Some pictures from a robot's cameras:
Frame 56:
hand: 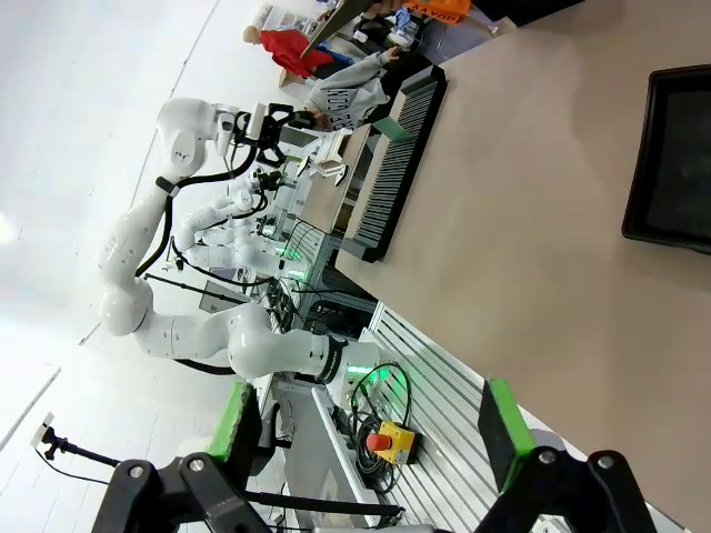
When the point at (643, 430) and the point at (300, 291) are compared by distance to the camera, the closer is the point at (643, 430).
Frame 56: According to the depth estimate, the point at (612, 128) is 0.4 metres from the camera.
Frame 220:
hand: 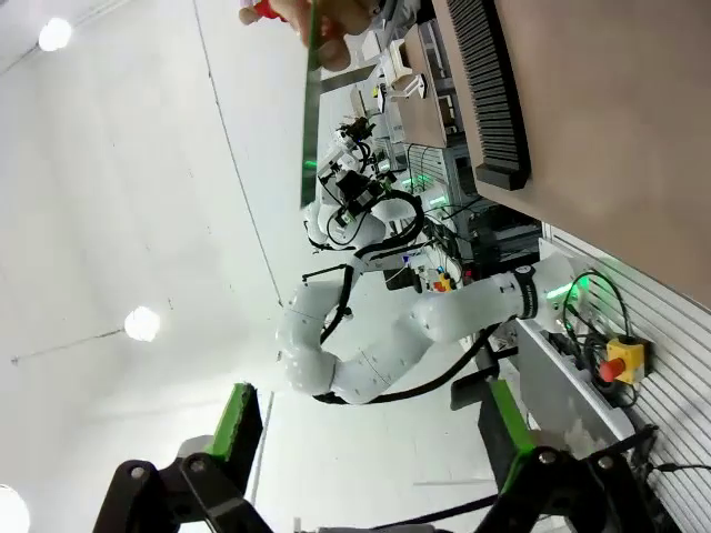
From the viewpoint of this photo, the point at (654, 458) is 0.6 metres away.
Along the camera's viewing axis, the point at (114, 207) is 4.8 metres out.
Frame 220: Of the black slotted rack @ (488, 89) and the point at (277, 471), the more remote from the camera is the point at (277, 471).
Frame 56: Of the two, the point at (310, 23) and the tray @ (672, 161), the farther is the point at (310, 23).
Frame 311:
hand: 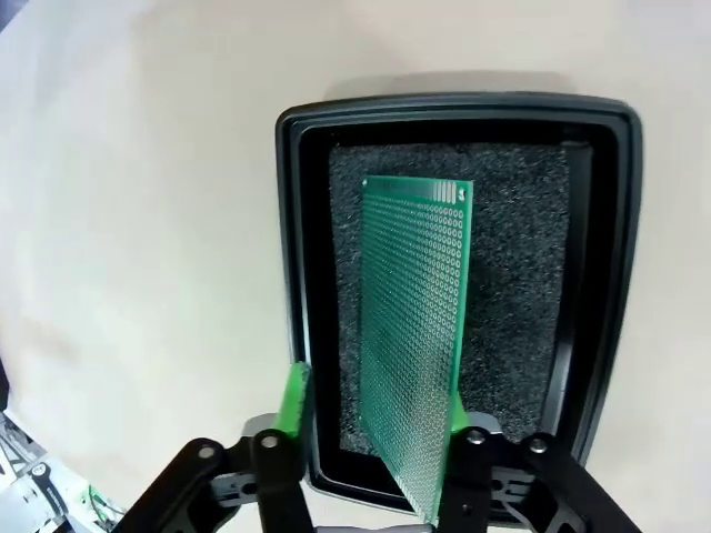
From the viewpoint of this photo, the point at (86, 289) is 0.3 metres away.
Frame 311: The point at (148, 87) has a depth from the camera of 0.2 metres.
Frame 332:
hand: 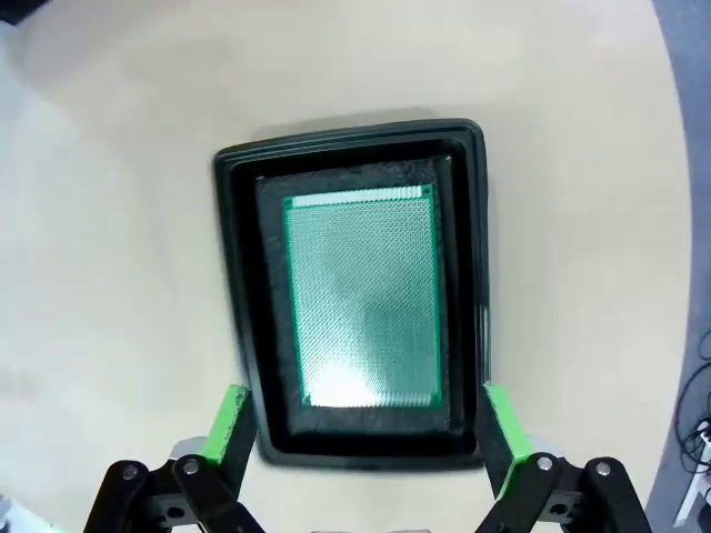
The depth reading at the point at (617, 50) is 0.2 metres.
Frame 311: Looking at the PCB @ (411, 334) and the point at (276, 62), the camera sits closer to the PCB @ (411, 334).
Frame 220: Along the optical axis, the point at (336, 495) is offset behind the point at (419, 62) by 1.1 metres.
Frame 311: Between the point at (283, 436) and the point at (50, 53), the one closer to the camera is the point at (283, 436).
